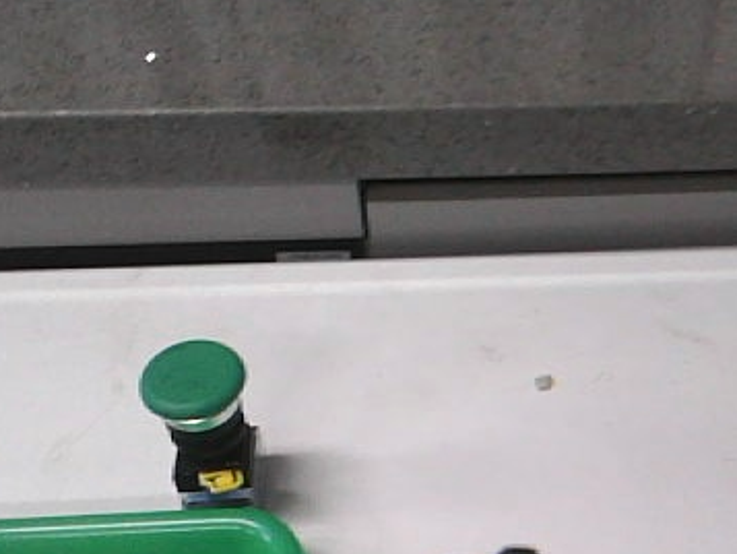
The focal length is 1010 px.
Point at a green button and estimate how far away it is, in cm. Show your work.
Location: (193, 379)
Edge pixels: (141, 380), (244, 380)
Apparent span = 244 - 141 = 103 px
Real span: about 3.7 cm
Depth = focal length * real span / apparent span = 1010 * 3.7 / 103 = 36.3 cm
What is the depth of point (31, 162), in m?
0.479
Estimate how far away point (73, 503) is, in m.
0.431
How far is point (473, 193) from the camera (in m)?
0.521
